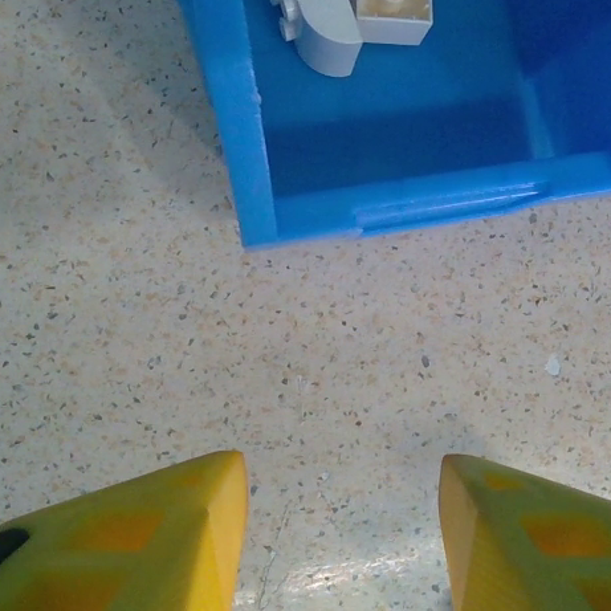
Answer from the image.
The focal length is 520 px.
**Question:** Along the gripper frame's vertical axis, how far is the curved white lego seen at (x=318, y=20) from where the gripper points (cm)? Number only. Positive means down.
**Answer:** -7.6

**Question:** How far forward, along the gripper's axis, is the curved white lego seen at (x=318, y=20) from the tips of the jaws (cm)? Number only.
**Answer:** 15.3

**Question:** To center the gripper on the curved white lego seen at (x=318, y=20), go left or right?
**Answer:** left

